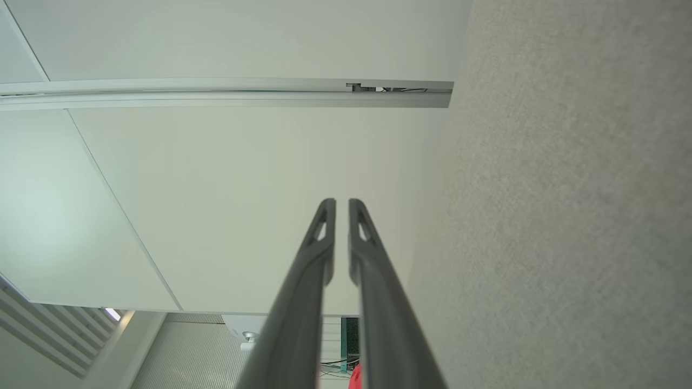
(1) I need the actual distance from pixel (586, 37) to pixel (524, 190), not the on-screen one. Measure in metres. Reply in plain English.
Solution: Somewhere around 0.095 m.
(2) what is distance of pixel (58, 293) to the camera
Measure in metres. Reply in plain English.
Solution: Approximately 1.082 m.
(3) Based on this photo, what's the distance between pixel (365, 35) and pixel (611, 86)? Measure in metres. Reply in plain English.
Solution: Around 0.520 m.
